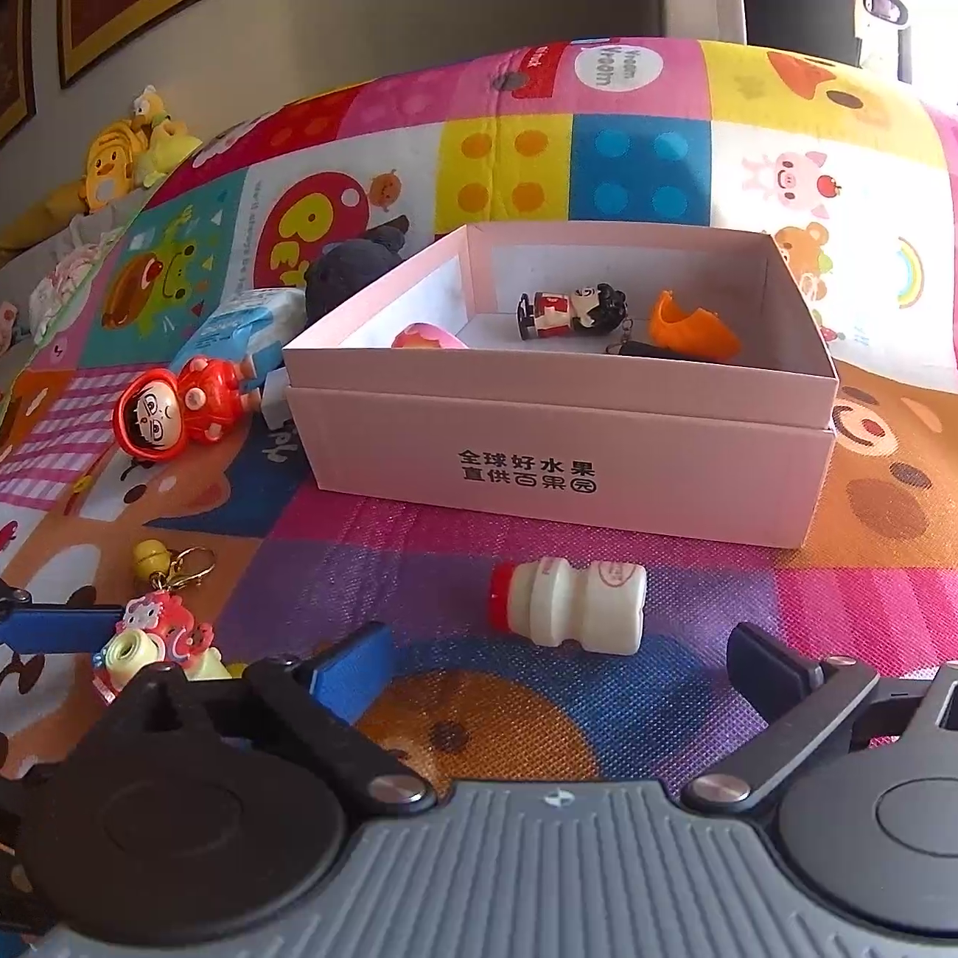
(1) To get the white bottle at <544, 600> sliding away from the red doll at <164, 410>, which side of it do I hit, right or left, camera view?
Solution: left
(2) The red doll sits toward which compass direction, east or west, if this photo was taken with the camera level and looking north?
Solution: west
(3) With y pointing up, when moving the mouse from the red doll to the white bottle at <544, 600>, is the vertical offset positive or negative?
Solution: negative
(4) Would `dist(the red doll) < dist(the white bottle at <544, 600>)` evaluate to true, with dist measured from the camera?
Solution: no
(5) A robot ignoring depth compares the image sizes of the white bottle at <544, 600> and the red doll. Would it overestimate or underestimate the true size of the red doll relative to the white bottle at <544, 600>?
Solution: underestimate
